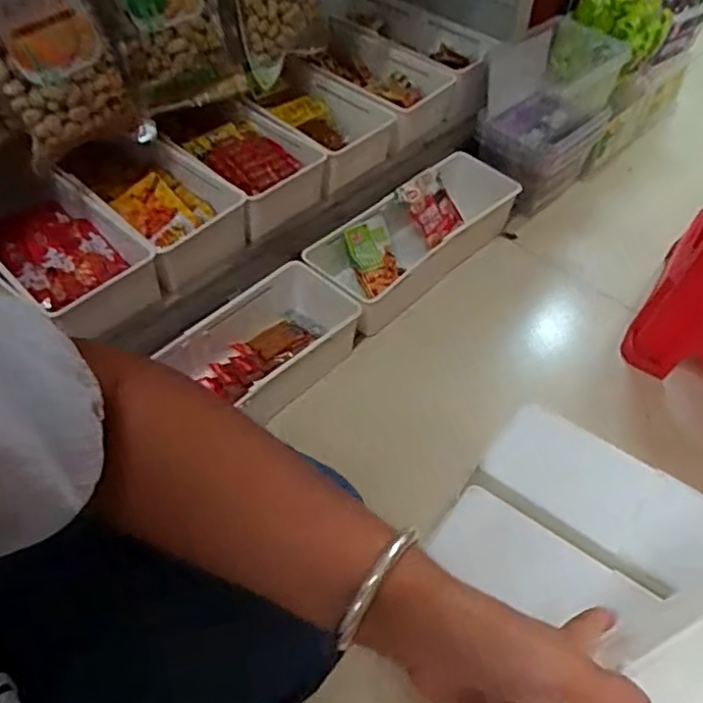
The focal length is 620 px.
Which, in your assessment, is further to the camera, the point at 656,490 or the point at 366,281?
the point at 366,281

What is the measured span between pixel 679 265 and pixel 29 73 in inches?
33.14

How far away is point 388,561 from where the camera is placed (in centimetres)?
28.3

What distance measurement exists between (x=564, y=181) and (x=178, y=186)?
688 millimetres

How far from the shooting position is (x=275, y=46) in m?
0.865

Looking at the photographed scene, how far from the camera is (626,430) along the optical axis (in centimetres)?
92.5

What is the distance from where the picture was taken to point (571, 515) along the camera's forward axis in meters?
0.661

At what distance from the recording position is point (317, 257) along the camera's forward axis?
934 millimetres

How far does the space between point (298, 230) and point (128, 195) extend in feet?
0.732

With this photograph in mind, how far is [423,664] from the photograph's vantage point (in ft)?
0.901

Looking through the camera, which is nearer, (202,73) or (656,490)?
(656,490)

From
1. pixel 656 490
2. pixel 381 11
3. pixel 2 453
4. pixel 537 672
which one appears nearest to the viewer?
pixel 2 453

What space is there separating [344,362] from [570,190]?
0.575m

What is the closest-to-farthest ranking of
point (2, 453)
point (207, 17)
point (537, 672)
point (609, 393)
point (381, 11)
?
point (2, 453) < point (537, 672) < point (207, 17) < point (609, 393) < point (381, 11)

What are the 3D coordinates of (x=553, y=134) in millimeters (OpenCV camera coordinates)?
(343, -364, 1041)

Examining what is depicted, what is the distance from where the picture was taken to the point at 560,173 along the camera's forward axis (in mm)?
1096

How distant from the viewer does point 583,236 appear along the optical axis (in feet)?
3.670

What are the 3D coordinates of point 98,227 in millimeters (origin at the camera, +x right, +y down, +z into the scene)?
(-313, -153, 790)

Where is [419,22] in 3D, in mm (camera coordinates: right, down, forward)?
(125, -598, 1140)

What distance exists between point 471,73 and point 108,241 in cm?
62.5

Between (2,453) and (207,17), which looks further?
(207,17)

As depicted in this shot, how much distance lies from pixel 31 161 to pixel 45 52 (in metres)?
0.139

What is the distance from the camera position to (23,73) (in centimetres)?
62.5
